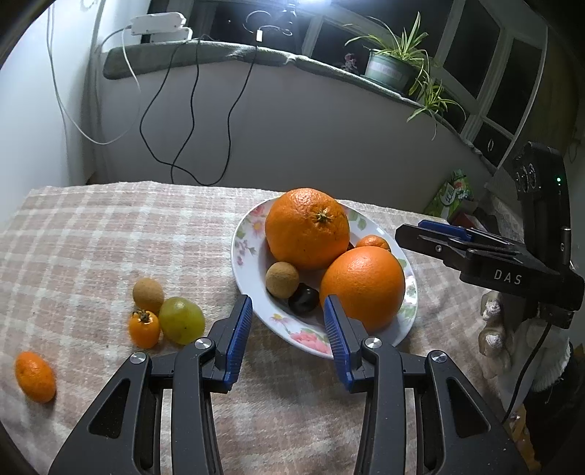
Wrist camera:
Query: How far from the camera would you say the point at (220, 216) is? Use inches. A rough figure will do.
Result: roughly 10 inches
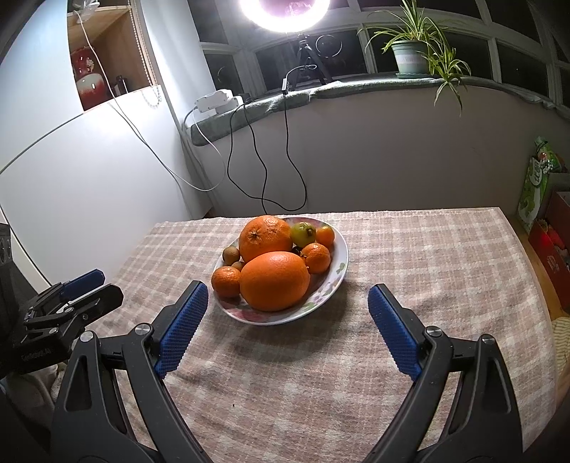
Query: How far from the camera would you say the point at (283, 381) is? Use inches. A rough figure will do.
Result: roughly 7 inches
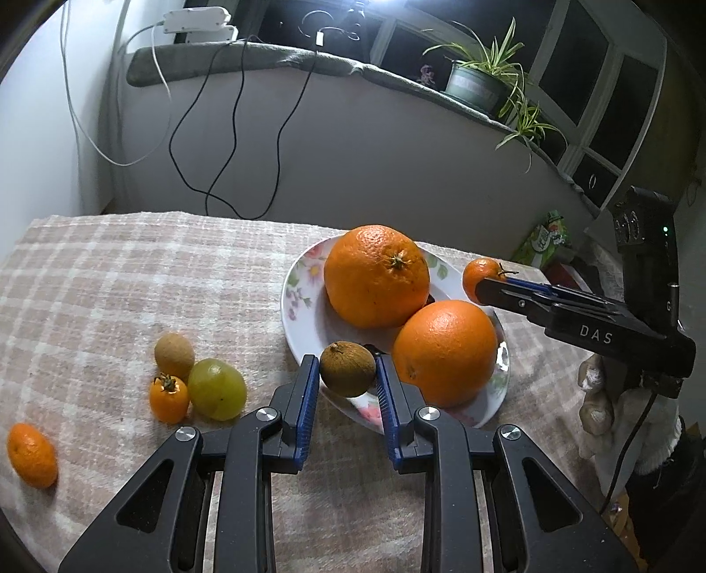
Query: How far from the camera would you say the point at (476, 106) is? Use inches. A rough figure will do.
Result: roughly 19 inches
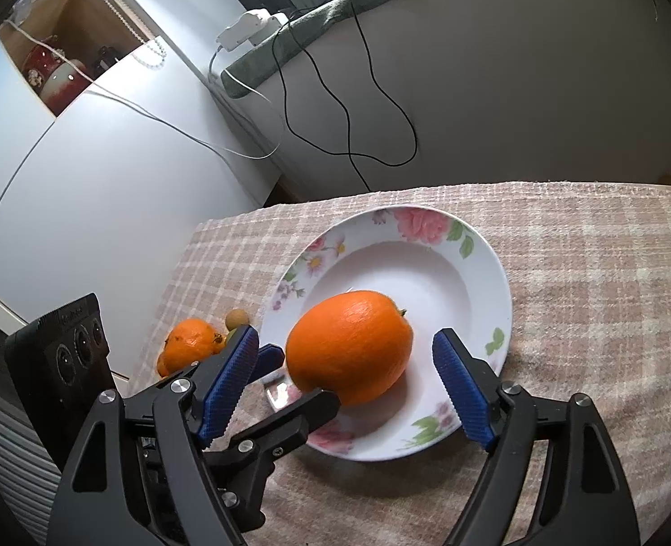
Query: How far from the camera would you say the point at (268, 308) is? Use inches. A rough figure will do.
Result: roughly 9 inches
